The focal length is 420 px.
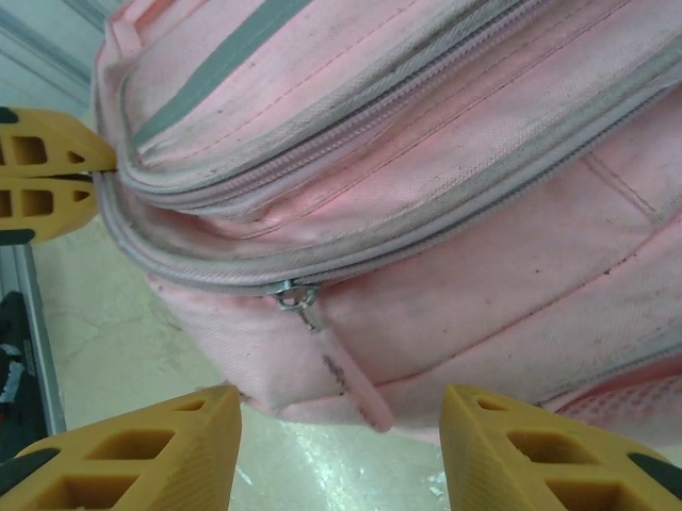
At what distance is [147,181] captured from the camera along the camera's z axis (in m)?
0.12

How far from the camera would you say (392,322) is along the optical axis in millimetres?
113

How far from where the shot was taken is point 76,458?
0.205ft

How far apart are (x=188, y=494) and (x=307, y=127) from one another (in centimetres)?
7.9

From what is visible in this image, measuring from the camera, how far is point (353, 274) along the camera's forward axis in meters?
0.11

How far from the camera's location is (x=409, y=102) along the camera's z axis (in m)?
0.10

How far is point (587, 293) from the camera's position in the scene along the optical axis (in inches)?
4.10

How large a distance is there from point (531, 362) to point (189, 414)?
8.2 cm

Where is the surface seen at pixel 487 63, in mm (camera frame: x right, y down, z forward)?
(38, -49, 108)

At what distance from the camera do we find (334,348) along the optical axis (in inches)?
4.35

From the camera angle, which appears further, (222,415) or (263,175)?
(263,175)

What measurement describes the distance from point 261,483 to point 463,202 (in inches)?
8.61

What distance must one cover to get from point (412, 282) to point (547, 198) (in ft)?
0.13

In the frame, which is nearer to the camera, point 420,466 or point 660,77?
point 660,77

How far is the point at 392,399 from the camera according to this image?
11.3 cm

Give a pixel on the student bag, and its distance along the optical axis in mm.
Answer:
(448, 213), 98 mm

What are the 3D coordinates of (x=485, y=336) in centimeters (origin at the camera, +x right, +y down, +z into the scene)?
(3.8, 2.2, 10.9)

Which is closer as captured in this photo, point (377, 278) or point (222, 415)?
point (222, 415)
